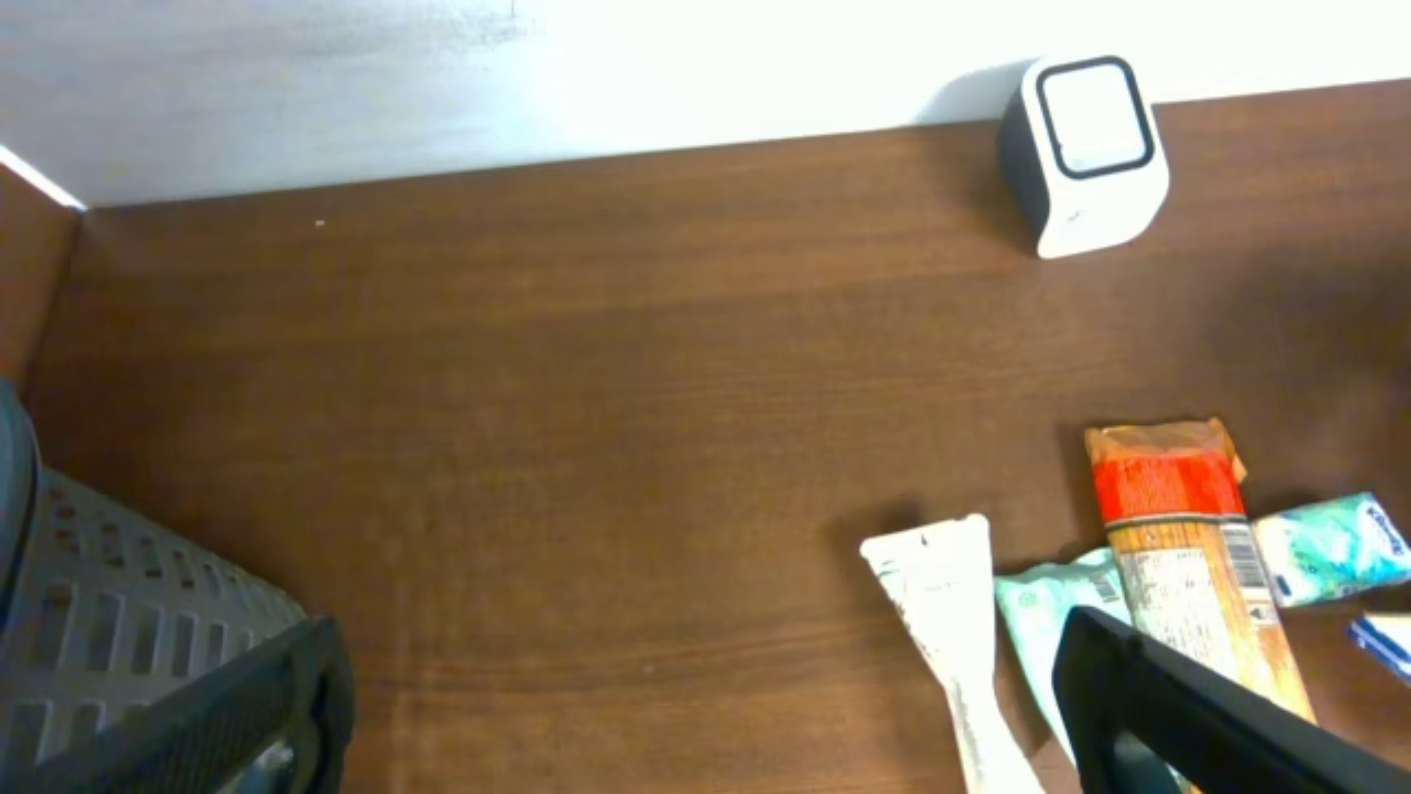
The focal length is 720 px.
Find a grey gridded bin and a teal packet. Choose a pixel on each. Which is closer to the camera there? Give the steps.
Grey gridded bin: pixel (128, 609), depth ≈ 27.4 cm
Teal packet: pixel (1334, 552), depth ≈ 41.8 cm
Depths: 27.4 < 41.8
Answer: grey gridded bin
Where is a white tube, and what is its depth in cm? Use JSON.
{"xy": [929, 561], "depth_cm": 43.4}
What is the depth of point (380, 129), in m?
0.572
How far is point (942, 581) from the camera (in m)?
0.429
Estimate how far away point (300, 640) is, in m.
0.084
